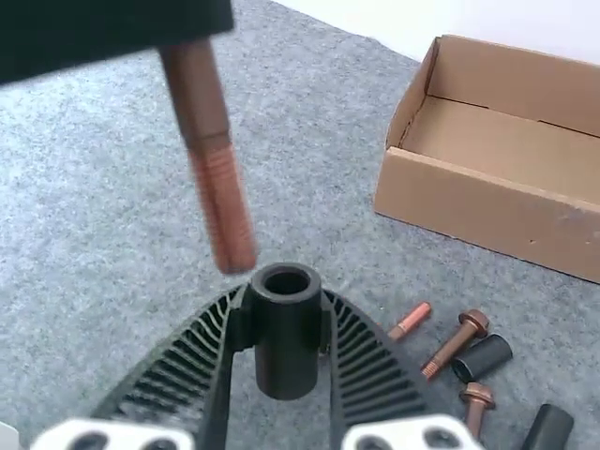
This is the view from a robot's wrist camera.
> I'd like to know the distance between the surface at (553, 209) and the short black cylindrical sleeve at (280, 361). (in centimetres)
22.7
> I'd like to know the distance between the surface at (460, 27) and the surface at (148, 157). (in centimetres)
35.1
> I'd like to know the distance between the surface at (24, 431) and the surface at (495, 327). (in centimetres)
30.0
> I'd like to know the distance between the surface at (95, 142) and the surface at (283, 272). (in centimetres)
34.3
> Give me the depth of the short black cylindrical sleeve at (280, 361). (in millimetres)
125
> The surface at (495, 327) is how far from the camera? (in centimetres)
29.2
